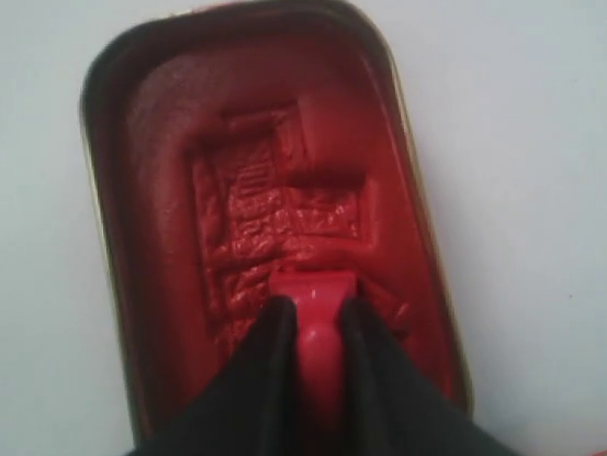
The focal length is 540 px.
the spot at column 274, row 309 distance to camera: 110 mm
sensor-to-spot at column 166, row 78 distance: 133 mm
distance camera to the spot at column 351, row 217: 131 mm
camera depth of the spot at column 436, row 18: 157 mm
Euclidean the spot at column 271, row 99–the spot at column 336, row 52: 21 mm
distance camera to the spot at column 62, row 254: 151 mm
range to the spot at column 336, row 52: 135 mm
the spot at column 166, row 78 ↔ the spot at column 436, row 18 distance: 80 mm
